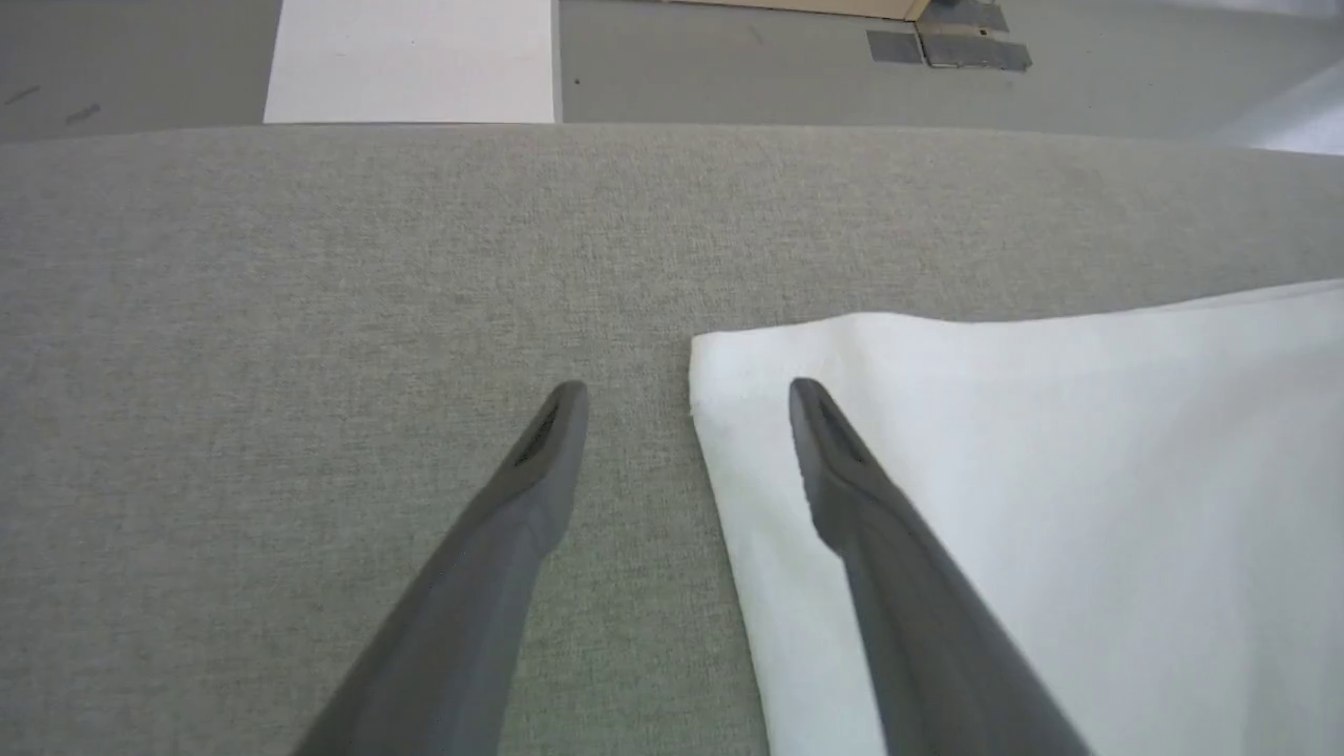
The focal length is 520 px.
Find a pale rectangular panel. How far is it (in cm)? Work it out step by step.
Pixel: (411, 58)
Opposite edges: (271, 61), (560, 61)
Span in the image = 560 - 271 = 289 px
Physical span ≈ 23.5 cm
Depth = focal length * physical span / span in the image = 520 * 23.5 / 289 = 42.3 cm
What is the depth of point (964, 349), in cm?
17.0
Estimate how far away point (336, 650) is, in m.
0.132
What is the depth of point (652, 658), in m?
0.139
